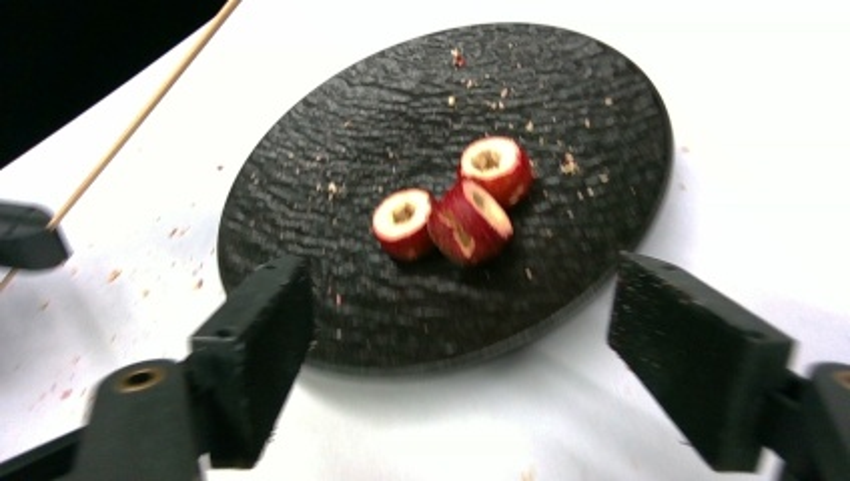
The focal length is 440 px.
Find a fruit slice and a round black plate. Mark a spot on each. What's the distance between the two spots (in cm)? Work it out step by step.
Fruit slice: pixel (494, 159), depth ≈ 17.9 cm
Round black plate: pixel (369, 139), depth ≈ 23.8 cm
Difference across the image ≈ 6.2 cm
Depth difference = 23.8 - 17.9 = 5.9 cm
Total distance = √(difference across the image² + depth difference²) = √(6.2² + 5.9²) = 8.6 cm
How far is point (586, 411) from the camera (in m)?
0.138
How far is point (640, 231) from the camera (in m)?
0.144
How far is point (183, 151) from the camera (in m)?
0.325
